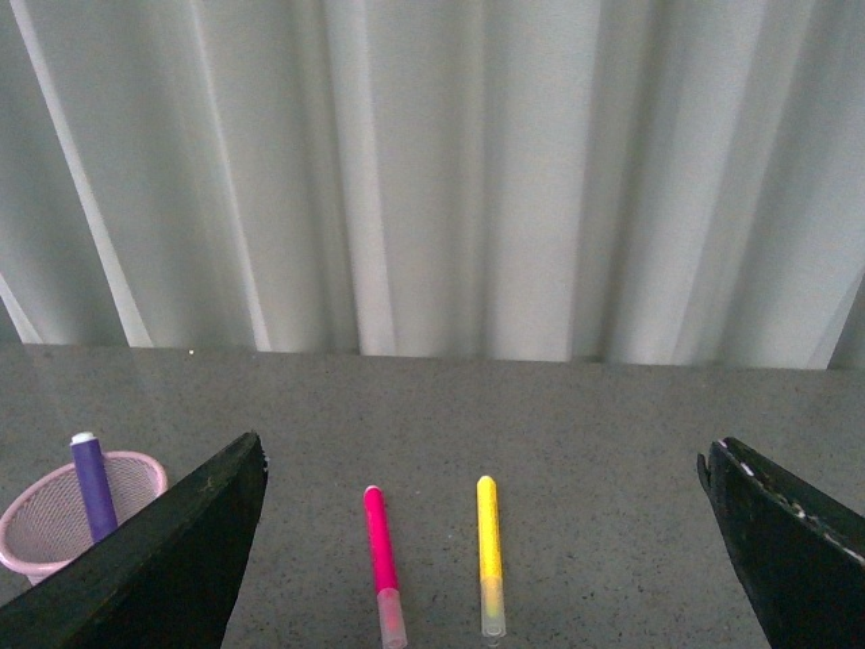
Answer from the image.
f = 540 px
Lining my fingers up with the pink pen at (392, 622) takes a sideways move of 3.5cm to the left.
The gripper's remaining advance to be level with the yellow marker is 23.5cm.
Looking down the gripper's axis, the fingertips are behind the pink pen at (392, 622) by 13.4cm.
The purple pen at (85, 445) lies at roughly 33.0cm from the camera.
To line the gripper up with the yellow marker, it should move 3.7cm to the right and 27.0cm down.
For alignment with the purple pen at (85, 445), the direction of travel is left.
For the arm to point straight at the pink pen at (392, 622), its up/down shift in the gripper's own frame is 27.5cm down.
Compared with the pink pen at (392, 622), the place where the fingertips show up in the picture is higher.
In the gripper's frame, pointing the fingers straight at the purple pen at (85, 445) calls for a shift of 22.3cm to the left and 15.7cm down.
